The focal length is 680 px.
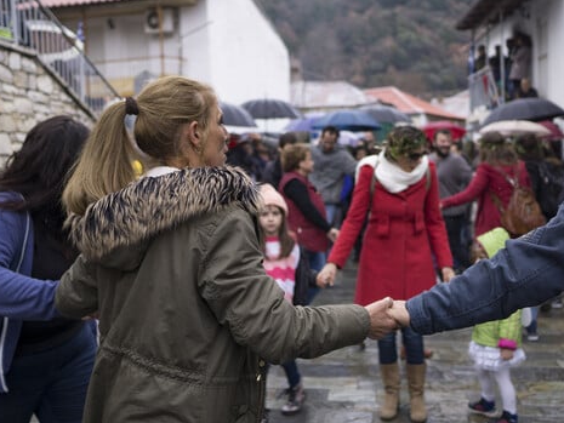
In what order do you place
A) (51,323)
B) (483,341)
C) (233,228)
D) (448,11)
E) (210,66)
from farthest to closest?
(448,11) → (210,66) → (483,341) → (51,323) → (233,228)

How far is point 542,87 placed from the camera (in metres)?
16.5

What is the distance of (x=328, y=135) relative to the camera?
27.4 ft

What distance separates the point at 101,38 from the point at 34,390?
1018 inches

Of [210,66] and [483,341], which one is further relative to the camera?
[210,66]

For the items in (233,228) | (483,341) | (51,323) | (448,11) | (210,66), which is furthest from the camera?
(448,11)

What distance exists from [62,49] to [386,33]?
53398 mm

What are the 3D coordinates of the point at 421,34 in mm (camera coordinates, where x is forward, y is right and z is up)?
(60314, 12429, 15781)

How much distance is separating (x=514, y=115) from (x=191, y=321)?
9.72 meters

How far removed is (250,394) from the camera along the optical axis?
1903 mm

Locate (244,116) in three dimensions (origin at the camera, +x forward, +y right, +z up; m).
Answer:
(11.58, -0.64, 1.61)

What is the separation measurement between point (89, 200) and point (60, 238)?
2.17 ft

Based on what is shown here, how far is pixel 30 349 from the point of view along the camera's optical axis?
8.42ft

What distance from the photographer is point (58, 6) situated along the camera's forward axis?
83.7ft

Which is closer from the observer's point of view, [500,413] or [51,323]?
[51,323]

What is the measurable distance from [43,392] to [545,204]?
5.54m

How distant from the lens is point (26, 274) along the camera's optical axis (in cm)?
254

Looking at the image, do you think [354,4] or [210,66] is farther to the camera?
[354,4]

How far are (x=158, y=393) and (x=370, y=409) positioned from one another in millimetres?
3190

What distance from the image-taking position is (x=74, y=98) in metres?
10.7

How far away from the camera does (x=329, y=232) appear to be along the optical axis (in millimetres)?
6190

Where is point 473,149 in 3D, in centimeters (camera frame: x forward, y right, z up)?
(1533, 433, 140)

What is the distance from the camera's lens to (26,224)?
2.52 metres
